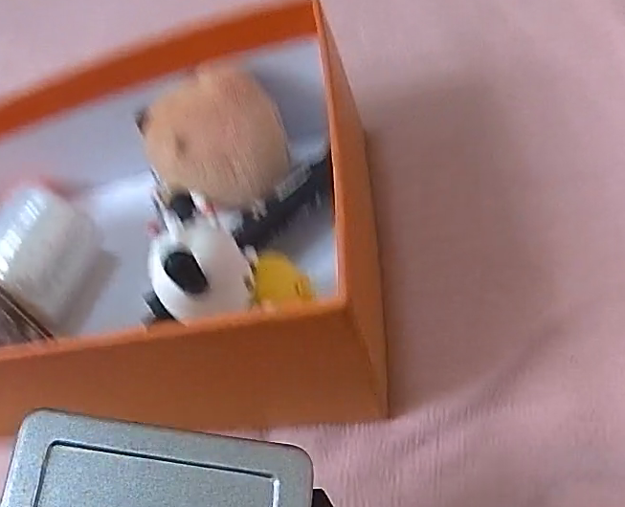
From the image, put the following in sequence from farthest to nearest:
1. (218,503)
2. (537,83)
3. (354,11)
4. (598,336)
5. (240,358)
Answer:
1. (354,11)
2. (537,83)
3. (598,336)
4. (240,358)
5. (218,503)

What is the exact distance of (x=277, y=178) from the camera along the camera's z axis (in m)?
0.218

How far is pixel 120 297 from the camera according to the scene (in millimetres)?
224

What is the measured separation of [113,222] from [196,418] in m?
0.117

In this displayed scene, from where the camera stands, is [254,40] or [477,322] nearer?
[477,322]

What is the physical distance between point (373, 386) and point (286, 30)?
0.417ft

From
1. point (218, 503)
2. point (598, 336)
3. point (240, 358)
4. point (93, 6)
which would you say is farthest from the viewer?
point (93, 6)

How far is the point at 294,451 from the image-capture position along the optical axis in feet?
0.332

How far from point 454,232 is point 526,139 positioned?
54 mm

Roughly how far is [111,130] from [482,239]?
0.507 feet

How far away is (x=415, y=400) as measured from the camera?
0.169m

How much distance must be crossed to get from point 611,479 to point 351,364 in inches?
3.18

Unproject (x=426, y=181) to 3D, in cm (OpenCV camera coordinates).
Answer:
(4.3, -2.7, 21.8)

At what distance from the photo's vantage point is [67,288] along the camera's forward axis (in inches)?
8.48

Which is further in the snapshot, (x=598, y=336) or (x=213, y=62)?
(x=213, y=62)

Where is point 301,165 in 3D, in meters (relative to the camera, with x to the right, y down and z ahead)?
(-0.003, -0.035, 0.235)

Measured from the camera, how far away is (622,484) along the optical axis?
0.447 feet

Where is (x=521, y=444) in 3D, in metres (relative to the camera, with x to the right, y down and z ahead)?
(0.061, 0.049, 0.152)

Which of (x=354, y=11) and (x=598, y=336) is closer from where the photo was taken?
(x=598, y=336)

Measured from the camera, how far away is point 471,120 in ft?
0.754

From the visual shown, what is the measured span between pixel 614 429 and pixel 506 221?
7.9cm

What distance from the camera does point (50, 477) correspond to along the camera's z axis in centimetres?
8.7

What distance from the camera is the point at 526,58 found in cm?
24.4
